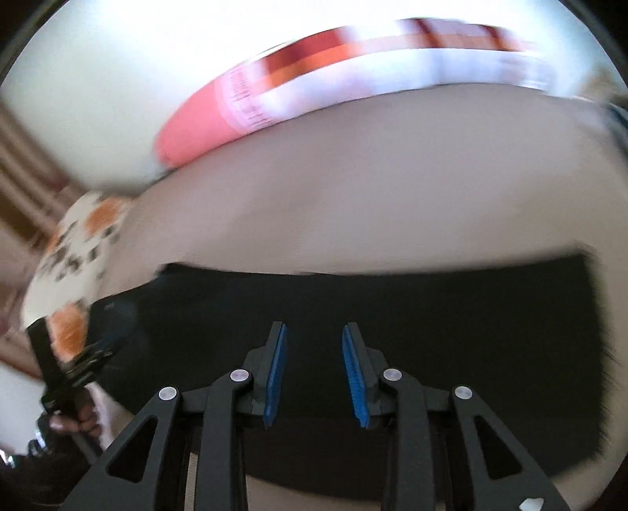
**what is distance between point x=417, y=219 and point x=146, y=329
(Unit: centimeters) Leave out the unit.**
36.8

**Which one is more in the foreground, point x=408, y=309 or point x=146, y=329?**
point x=408, y=309

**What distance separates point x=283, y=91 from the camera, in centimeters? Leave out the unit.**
34.1

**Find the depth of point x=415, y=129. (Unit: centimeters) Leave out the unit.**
27.2

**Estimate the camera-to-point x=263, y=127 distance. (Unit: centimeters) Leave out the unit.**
43.4

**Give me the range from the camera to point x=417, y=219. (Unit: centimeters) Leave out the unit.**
21.6

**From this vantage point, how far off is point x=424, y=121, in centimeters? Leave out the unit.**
27.5

